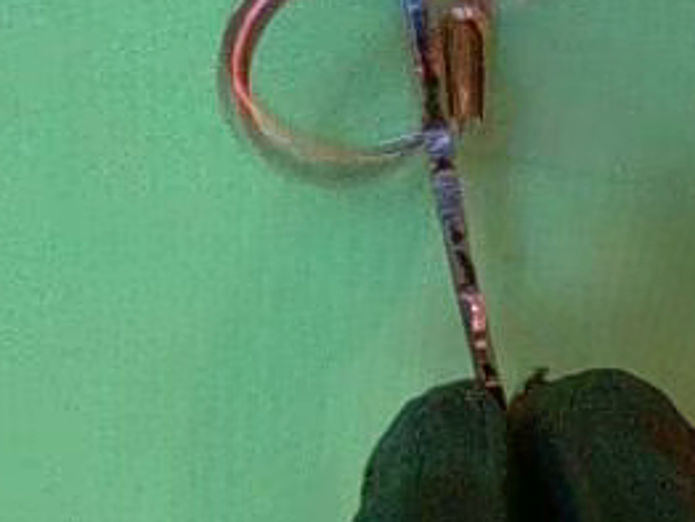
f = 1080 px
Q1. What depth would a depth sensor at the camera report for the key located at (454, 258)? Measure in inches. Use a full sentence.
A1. The image puts the key located at (454, 258) at a depth of 4.7 inches.

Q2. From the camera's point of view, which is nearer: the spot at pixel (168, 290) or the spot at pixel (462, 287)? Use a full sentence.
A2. Of the spot at pixel (168, 290) and the spot at pixel (462, 287), the lower depth value goes to the spot at pixel (462, 287).

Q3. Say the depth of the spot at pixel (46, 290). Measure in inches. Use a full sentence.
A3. As far as I can tell, the spot at pixel (46, 290) is 5.8 inches from the camera.

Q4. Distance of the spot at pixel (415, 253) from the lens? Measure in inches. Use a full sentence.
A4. From the viewpoint of this photo, the spot at pixel (415, 253) is 4.7 inches away.

